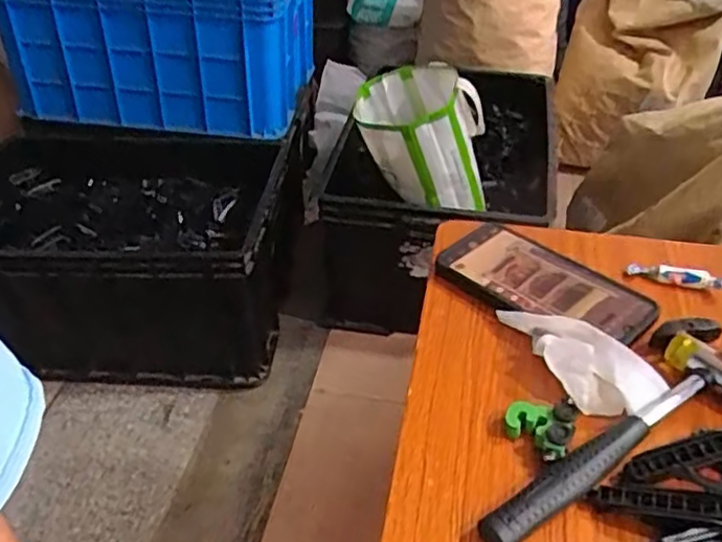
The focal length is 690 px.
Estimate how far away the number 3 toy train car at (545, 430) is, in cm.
43.2
